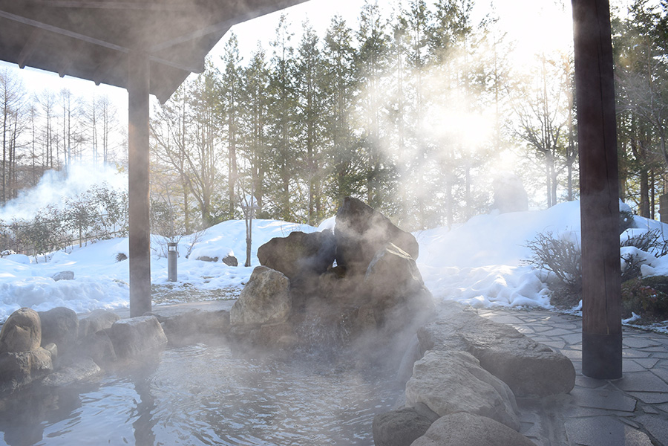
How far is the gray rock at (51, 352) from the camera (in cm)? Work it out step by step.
Opposite edges: (47, 344), (56, 358)
Physical size ≈ 16.5 cm
Size in the image = sqrt((56 - 47)^2 + (358 - 344)^2) = 17 px
Focal length ≈ 380 px
Distance = focal length * physical size / size in the image = 380 * 16.5 / 17 = 368.8 cm
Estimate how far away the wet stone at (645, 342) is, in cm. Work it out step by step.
Opposite edges: (622, 340), (662, 344)
Physical size ≈ 36.1 cm
Size in the image = sqrt((662 - 622)^2 + (344 - 340)^2) = 40 px
Distance = focal length * physical size / size in the image = 380 * 36.1 / 40 = 342.9 cm
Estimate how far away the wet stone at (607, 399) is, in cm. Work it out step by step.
Opposite edges: (570, 395), (636, 402)
Physical size ≈ 39.9 cm
Size in the image = sqrt((636 - 570)^2 + (402 - 395)^2) = 66 px
Distance = focal length * physical size / size in the image = 380 * 39.9 / 66 = 229.7 cm
